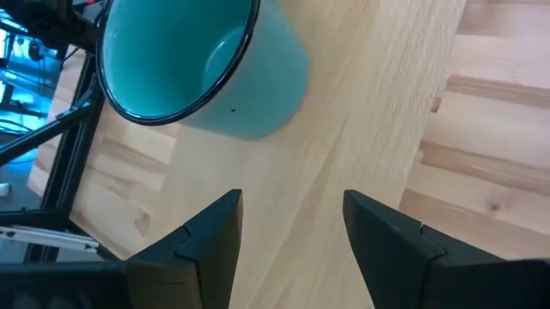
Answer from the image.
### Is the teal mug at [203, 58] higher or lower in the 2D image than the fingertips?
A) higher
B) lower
A

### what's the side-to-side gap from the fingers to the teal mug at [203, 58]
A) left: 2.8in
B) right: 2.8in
A

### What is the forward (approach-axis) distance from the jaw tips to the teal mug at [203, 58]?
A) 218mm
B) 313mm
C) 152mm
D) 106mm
C

